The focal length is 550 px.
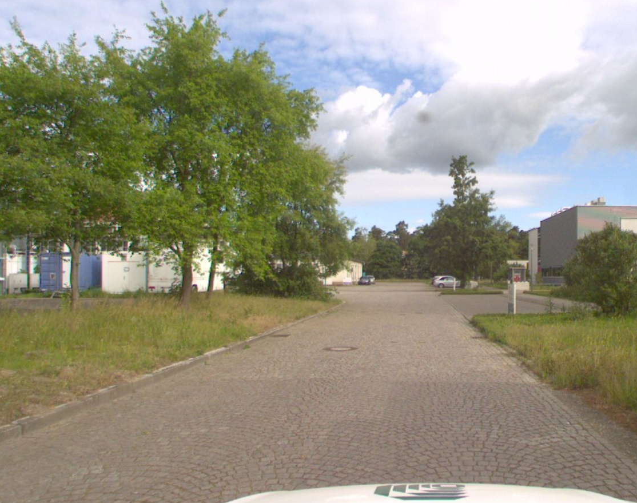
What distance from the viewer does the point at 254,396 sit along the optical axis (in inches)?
293

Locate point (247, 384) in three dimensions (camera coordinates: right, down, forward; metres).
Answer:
(-0.99, 1.97, 8.51)

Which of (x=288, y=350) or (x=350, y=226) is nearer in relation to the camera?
(x=288, y=350)

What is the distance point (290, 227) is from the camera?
31.9m

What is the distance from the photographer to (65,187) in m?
15.9

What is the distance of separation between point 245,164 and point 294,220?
4.96m

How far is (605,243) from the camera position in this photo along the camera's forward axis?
1680cm

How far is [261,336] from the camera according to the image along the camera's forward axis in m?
14.7

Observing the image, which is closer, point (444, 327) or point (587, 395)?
point (587, 395)

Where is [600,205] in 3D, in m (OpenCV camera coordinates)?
(34.14, -5.58, 62.50)

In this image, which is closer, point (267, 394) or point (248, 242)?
point (267, 394)

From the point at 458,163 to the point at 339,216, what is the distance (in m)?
32.4

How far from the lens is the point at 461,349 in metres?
11.7

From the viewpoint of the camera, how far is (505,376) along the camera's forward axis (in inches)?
317

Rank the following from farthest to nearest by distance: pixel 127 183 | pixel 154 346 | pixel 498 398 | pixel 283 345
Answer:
pixel 127 183, pixel 283 345, pixel 154 346, pixel 498 398

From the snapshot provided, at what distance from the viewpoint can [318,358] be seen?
1098 cm

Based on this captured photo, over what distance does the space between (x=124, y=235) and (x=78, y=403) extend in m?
12.8

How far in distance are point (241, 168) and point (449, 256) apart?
36283mm

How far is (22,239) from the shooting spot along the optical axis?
14702mm

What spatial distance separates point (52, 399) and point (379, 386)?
3981 mm

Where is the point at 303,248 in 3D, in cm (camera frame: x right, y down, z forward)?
(-51, -11, 2840)

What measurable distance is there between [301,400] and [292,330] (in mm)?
10483

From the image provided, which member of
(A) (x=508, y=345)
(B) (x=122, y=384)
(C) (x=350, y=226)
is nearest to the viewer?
(B) (x=122, y=384)
